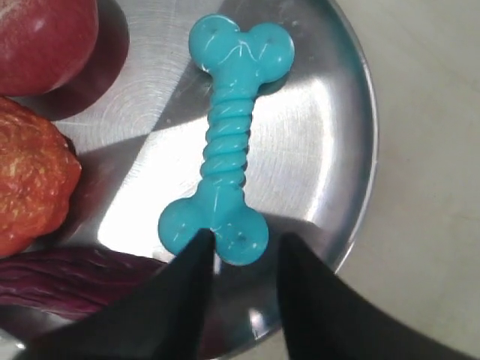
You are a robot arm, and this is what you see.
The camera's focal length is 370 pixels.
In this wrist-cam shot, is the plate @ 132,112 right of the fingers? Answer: nope
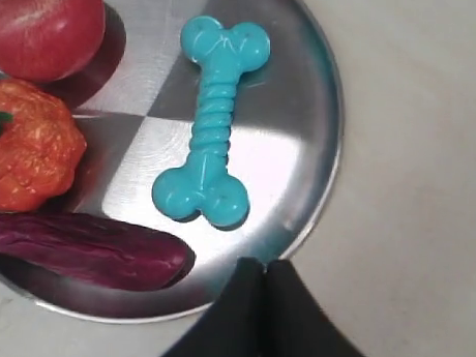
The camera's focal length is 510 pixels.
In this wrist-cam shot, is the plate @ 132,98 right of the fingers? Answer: nope
